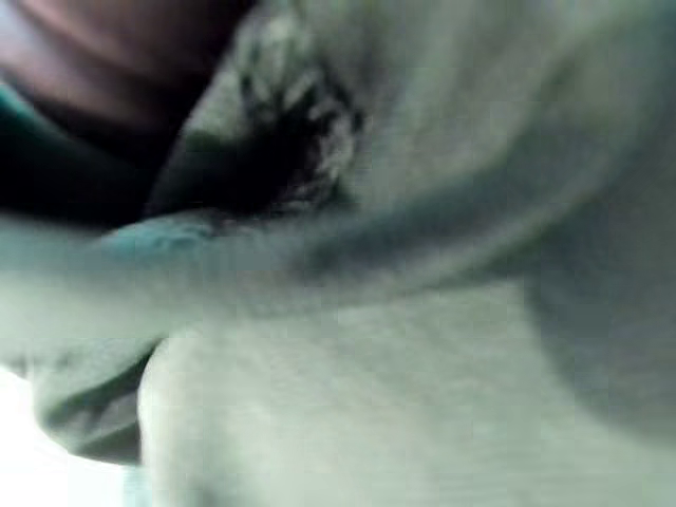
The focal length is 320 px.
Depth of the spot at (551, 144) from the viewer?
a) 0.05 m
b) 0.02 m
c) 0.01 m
a)
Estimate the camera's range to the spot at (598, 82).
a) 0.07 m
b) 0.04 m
b)
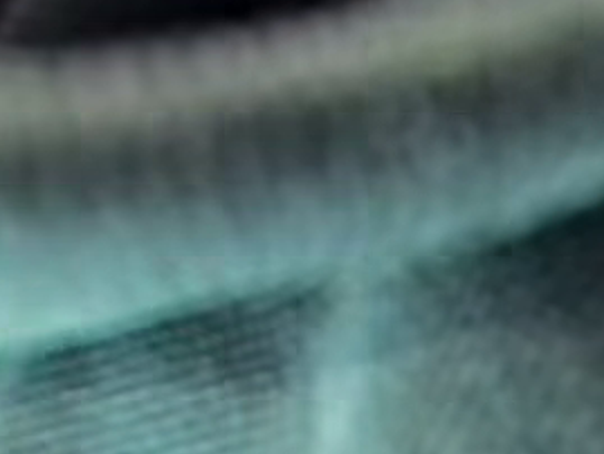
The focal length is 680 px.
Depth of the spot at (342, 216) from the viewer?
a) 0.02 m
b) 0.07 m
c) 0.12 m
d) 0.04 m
d)
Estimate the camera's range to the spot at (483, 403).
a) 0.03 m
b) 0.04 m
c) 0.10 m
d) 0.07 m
b)
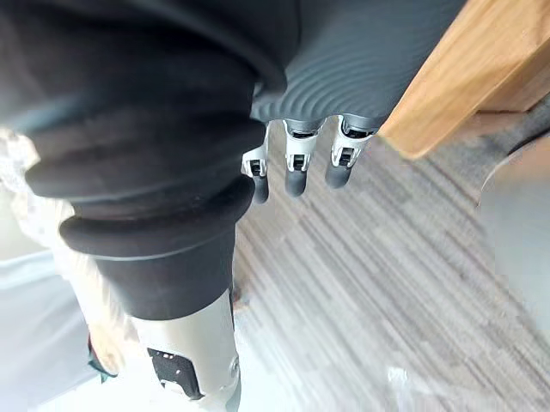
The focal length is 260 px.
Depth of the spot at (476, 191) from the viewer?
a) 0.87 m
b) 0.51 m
b)
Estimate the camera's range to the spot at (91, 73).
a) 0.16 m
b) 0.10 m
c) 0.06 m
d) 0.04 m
d)
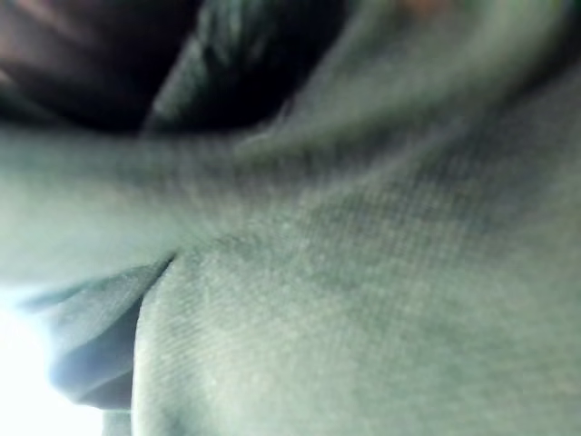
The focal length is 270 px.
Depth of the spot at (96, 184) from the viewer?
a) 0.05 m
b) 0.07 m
a)
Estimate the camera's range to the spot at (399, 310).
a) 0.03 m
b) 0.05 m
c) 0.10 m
b)
